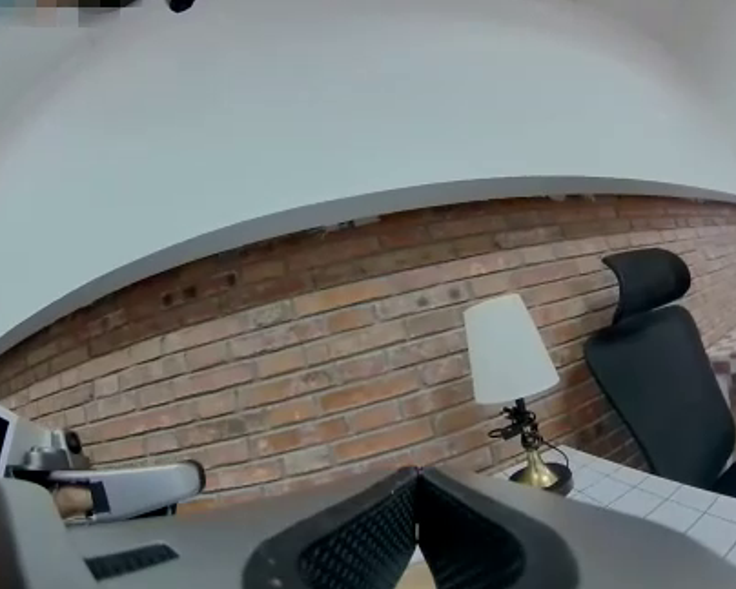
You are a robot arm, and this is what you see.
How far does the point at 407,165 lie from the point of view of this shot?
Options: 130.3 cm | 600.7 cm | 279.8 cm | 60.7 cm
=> 60.7 cm
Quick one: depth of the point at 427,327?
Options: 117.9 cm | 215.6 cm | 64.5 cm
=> 64.5 cm
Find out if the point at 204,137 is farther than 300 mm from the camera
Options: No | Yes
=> Yes
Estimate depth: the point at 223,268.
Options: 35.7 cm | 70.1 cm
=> 70.1 cm
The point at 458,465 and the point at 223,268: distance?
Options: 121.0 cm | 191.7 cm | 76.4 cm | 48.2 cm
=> 76.4 cm
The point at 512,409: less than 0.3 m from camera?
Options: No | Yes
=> No
